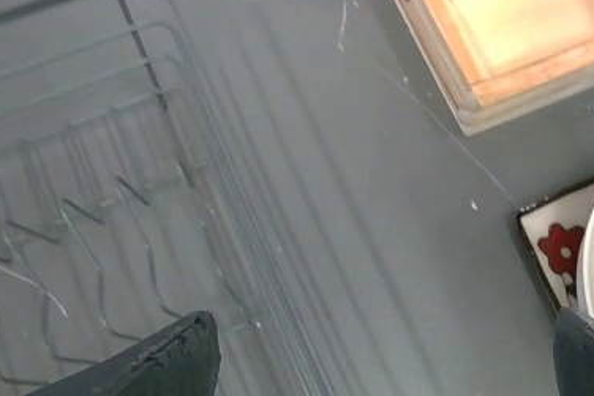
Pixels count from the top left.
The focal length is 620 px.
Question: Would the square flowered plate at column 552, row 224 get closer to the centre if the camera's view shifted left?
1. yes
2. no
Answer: 2. no

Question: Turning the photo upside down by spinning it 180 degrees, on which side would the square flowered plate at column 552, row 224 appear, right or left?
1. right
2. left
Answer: 2. left

